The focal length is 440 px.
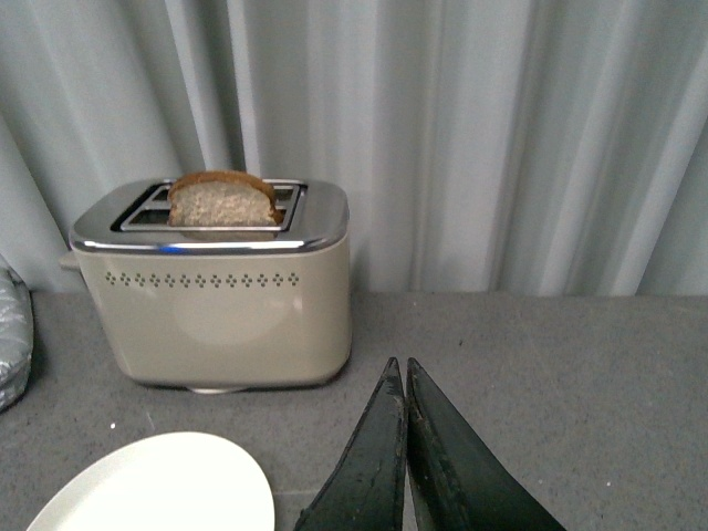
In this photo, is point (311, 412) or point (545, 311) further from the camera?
point (545, 311)

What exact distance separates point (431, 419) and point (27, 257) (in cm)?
69.0

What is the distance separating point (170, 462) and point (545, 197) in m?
0.534

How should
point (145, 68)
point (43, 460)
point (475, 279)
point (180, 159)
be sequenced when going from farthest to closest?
1. point (475, 279)
2. point (180, 159)
3. point (145, 68)
4. point (43, 460)

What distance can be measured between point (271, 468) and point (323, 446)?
0.166ft

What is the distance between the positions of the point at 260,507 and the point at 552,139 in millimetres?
517

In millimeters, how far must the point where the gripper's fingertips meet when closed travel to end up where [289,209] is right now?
338

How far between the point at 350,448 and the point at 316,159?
532 mm

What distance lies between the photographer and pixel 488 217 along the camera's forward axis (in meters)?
0.568

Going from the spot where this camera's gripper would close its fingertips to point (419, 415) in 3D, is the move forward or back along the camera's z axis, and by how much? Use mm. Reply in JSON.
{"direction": "back", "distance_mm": 21}

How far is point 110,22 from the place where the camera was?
0.454m

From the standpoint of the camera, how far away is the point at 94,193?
1.885 ft

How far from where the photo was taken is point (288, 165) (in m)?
0.568

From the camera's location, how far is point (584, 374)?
49.0 cm

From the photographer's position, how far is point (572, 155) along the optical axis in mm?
537

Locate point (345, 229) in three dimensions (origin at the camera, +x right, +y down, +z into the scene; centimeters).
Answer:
(-0.8, -3.8, 40.3)

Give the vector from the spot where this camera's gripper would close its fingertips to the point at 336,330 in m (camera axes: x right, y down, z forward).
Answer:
(-0.026, 0.037, 0.343)

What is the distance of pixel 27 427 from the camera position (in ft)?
1.409

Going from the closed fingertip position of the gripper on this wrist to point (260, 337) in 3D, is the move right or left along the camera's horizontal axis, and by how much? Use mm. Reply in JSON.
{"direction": "left", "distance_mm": 97}

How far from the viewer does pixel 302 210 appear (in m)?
0.425

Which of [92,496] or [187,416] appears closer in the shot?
[92,496]

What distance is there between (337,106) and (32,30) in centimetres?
33.4

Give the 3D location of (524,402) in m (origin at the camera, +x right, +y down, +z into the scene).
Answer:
(0.176, 0.136, 0.455)

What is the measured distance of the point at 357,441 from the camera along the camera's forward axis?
2.84 inches

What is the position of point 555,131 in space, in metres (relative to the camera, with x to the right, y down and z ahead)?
(0.248, -0.173, 0.541)

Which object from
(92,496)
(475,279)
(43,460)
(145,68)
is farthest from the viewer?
(475,279)

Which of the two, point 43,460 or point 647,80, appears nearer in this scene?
point 43,460
